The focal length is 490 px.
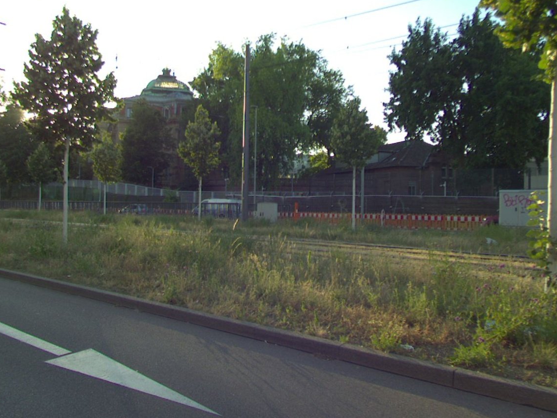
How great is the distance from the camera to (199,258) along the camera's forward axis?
8.93 metres

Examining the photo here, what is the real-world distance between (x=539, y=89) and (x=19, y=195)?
7205 centimetres

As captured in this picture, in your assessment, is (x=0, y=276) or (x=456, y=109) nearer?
(x=0, y=276)

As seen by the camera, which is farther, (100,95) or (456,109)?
(456,109)

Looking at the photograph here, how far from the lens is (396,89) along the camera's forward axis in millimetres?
38023

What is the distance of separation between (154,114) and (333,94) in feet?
93.0

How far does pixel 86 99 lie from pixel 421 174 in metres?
58.3

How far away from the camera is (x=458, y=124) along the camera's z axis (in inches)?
1591

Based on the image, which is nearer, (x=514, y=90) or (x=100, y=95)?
(x=100, y=95)

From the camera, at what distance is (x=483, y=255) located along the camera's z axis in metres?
14.7

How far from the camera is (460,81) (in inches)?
1457

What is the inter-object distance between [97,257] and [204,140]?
1817cm

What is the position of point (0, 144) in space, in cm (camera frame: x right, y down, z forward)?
(-4340, -975, 7229)

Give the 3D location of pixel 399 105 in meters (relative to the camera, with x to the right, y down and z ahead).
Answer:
(10.51, -8.82, 44.05)

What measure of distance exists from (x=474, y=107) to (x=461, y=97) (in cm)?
529

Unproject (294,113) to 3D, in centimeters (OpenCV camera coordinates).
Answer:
(187, -1138, 6049)

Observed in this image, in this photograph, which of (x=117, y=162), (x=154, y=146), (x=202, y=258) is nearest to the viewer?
(x=202, y=258)

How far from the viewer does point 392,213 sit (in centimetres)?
3348

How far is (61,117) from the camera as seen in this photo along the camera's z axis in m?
11.1

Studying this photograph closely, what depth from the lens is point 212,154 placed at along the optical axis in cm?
2841

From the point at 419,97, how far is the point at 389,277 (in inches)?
1401

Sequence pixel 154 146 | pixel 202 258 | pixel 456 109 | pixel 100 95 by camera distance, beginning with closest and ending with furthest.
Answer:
pixel 202 258 → pixel 100 95 → pixel 456 109 → pixel 154 146

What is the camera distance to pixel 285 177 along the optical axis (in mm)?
59514
